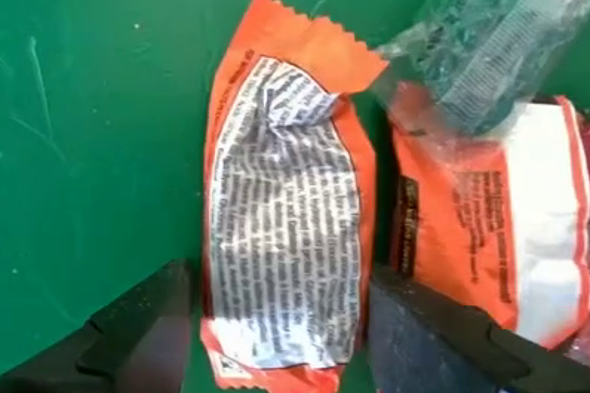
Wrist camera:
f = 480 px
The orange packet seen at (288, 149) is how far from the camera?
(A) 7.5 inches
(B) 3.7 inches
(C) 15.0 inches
B
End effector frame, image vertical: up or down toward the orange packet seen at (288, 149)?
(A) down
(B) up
B
